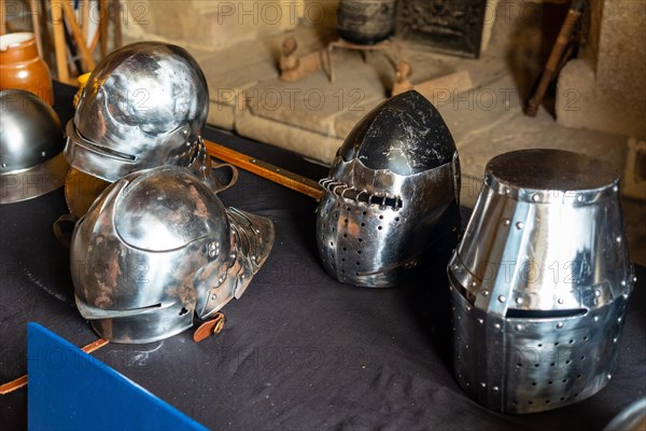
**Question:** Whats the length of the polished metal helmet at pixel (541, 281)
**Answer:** My estimate is 0.33 m.

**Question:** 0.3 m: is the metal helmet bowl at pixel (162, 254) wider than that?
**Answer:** no

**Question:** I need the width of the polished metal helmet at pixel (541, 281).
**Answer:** Just about 0.23 m.

